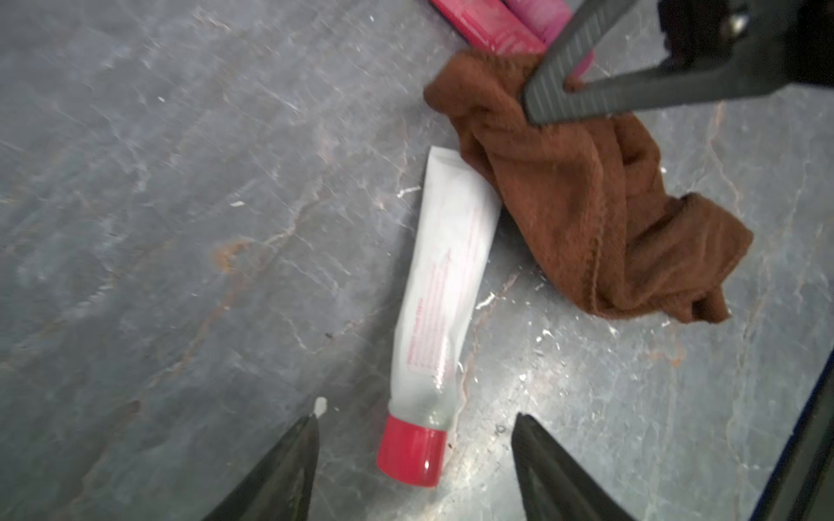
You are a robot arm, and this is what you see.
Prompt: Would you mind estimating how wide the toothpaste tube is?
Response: Around 3.3 centimetres.

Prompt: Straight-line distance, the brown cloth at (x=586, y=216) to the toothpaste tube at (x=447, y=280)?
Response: Around 6.7 centimetres.

